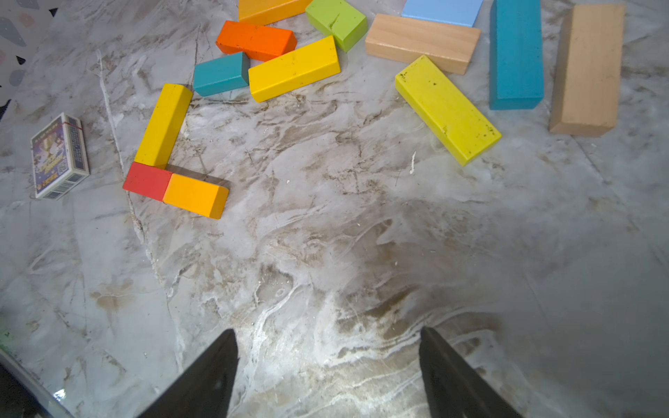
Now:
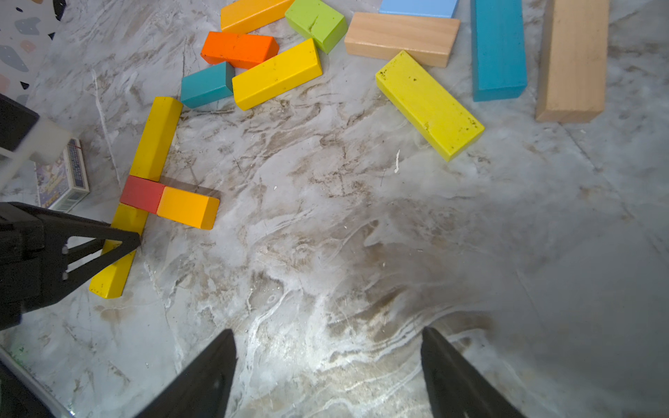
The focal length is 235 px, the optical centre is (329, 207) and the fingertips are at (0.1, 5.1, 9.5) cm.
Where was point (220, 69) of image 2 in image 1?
[236, 59]
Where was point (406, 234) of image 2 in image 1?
[419, 234]
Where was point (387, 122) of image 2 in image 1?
[404, 123]
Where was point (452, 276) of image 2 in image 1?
[463, 277]
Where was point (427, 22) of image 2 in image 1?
[448, 29]
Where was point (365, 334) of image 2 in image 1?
[375, 331]
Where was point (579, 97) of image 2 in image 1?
[593, 112]
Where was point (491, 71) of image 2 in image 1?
[509, 82]
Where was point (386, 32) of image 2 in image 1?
[407, 36]
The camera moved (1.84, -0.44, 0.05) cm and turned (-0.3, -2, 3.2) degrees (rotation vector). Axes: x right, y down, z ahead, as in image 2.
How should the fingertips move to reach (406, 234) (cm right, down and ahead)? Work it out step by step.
Same point in image 1: (419, 234)
Lens distortion: small
Without the rotation = (419, 234) rotated by (0.3, 2, -3.2) degrees = (430, 228)
Disparity in x = 430 - 406 = 24 px
Pixels from centre = 430 - 329 = 101 px
Depth = (focal length * move right - pixels from centre * move ahead) / disparity = (235 * 1.84 - 101 * 0.05) / 24 = (432.4 - 5.05) / 24 = 427.35 / 24 = 17.8 cm
Right of the camera = (x - centre x) * depth / focal length = (406 - 329) * 17.8 / 235 = 5.8 cm
Down from the camera = (y - centre y) * depth / focal length = (234 - 207) * 17.8 / 235 = 2.0 cm
From the fingertips = (right, down, depth) - fingertips = (5.8, 2.0, 17.8) - (0.1, 5.1, 9.5) = (5.7, -3.1, 8.3) cm
Is that point where the fingertips would close? no
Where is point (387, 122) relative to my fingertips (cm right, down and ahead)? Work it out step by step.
Same point in image 1: (404, 123)
Lens distortion: small
Without the rotation = (404, 123) rotated by (0.3, 2, -3.2) degrees = (408, 116)
Disparity in x = 408 - 387 = 21 px
Pixels from centre = 408 - 329 = 79 px
Depth = (focal length * move right - pixels from centre * move ahead) / disparity = (235 * 1.84 - 79 * 0.05) / 21 = (432.4 - 3.95) / 21 = 428.45 / 21 = 20.4 cm
Right of the camera ~ 5.0 cm
Down from the camera ~ -7.0 cm
From the fingertips = (right, down, depth) - fingertips = (5.0, -7.0, 20.4) - (0.1, 5.1, 9.5) = (4.9, -12.1, 10.9) cm
Is that point where the fingertips would close? no
